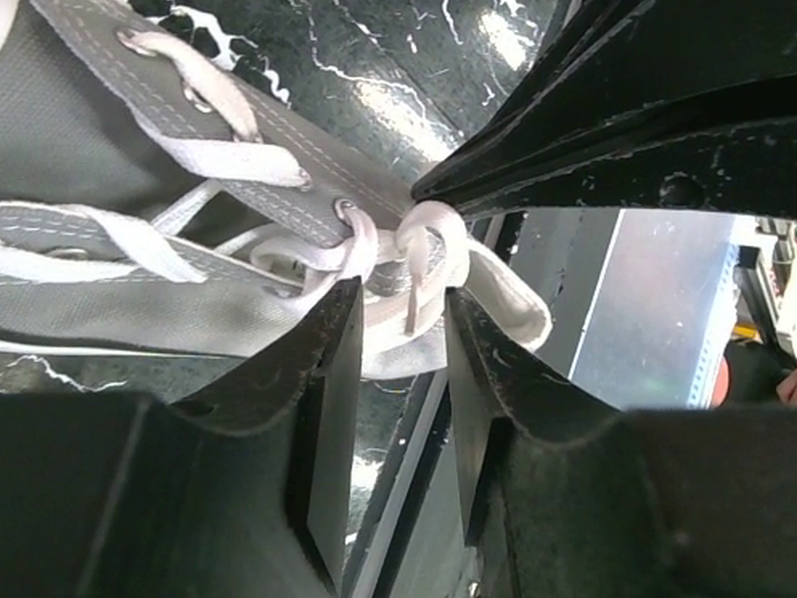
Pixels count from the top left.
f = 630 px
Query: How much space is there between your fingertips and the shoe at [108, 196]?
[a] 0.22 meters [b] 0.13 meters [c] 0.04 meters [d] 0.07 meters
Result: [d]
